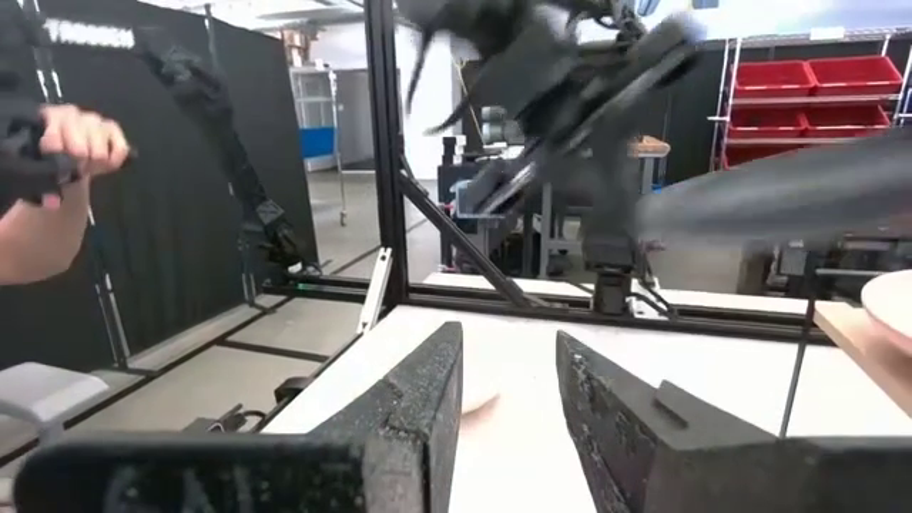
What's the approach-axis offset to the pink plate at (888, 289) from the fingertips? 0.194 meters
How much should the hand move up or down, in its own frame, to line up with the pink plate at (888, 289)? down by 0.075 meters
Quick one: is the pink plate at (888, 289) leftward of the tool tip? nope
